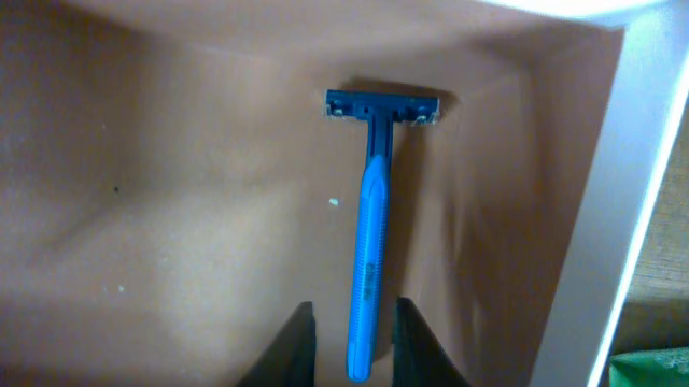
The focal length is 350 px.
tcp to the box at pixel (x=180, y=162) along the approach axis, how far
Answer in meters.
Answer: I'd say 0.060m.
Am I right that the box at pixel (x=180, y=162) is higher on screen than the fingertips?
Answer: Yes.
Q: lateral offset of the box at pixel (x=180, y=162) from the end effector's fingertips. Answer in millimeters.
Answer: Should be 65mm left.
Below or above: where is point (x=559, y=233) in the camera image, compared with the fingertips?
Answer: In the camera image, point (x=559, y=233) is above the fingertips.
